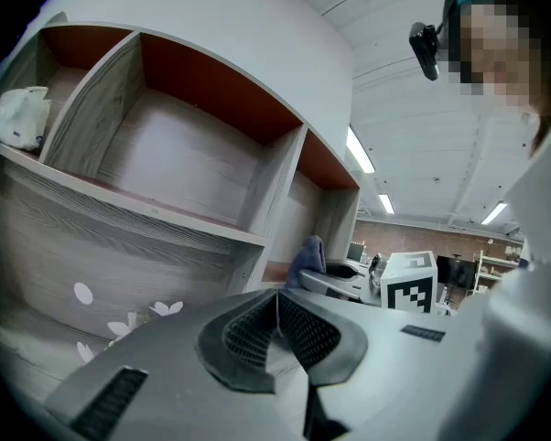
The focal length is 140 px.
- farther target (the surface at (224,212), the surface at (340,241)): The surface at (340,241).
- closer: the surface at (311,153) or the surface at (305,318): The surface at (305,318).
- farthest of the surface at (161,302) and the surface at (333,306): The surface at (161,302).
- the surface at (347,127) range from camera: 54.0 centimeters.
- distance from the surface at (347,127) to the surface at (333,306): 74.6 centimeters.
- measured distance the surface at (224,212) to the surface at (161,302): 23.4 centimeters.
